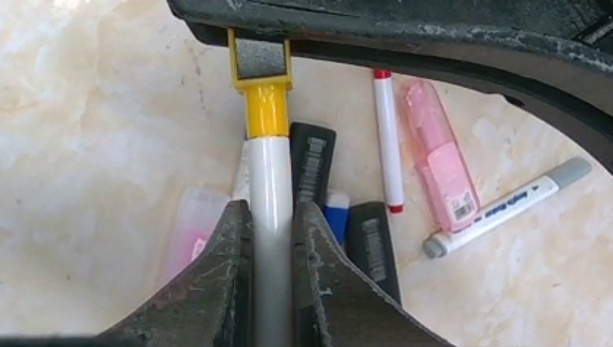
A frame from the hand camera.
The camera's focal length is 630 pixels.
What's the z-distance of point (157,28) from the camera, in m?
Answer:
0.272 m.
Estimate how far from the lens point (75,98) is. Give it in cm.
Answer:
26.2 cm.
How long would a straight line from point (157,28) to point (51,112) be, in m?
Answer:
0.057 m.
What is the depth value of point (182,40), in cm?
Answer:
27.8 cm.
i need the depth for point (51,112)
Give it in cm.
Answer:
25.9 cm.
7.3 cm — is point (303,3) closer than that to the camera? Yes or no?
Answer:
No.
